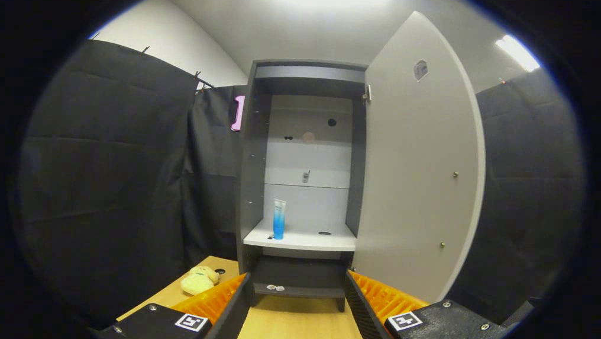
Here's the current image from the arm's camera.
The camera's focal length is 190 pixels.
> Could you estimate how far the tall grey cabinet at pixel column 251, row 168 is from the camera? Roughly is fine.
The range from the camera to the tall grey cabinet at pixel column 251, row 168 is 580 millimeters.
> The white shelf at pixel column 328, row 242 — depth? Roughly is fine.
The range from the camera to the white shelf at pixel column 328, row 242 is 517 millimeters.
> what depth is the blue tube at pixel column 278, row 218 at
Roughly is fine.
The camera is separated from the blue tube at pixel column 278, row 218 by 522 millimeters.
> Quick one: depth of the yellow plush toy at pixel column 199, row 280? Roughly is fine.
In this image, the depth of the yellow plush toy at pixel column 199, row 280 is roughly 495 millimeters.
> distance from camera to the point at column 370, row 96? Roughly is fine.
The point at column 370, row 96 sits 469 millimeters from the camera.
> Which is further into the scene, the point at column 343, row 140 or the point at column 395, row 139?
Between the point at column 395, row 139 and the point at column 343, row 140, the one that lies farther from the camera is the point at column 343, row 140.
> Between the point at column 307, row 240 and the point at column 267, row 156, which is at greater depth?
Measured from the camera, the farther of the point at column 307, row 240 and the point at column 267, row 156 is the point at column 267, row 156.
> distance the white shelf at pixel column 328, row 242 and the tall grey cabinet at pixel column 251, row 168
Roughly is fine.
distance from the white shelf at pixel column 328, row 242 to the tall grey cabinet at pixel column 251, row 168 is roughly 342 millimeters
